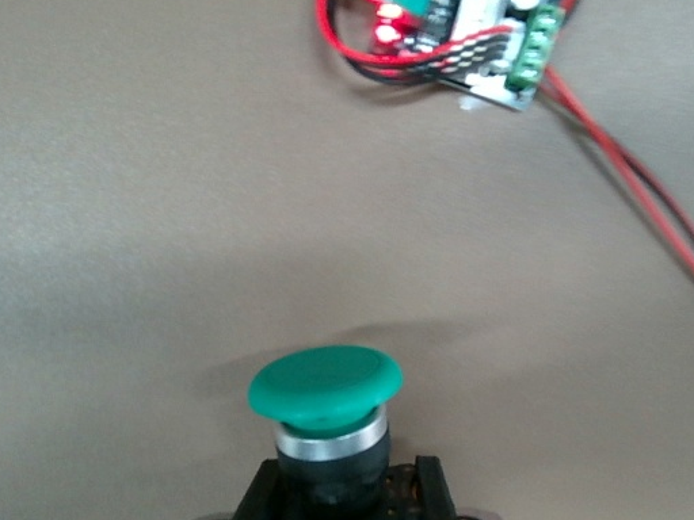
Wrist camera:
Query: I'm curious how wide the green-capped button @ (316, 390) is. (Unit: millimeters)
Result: 41 mm.
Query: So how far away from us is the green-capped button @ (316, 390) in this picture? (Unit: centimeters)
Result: 13.9 cm.
